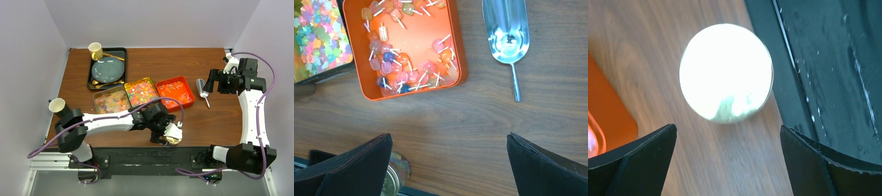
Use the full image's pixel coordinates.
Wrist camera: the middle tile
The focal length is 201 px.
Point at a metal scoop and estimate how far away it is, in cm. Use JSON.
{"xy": [505, 26], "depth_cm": 28.9}
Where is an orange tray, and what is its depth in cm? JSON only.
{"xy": [453, 33], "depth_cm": 29.9}
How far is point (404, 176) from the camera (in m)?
0.401
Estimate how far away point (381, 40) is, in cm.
38.8
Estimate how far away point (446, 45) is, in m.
0.353
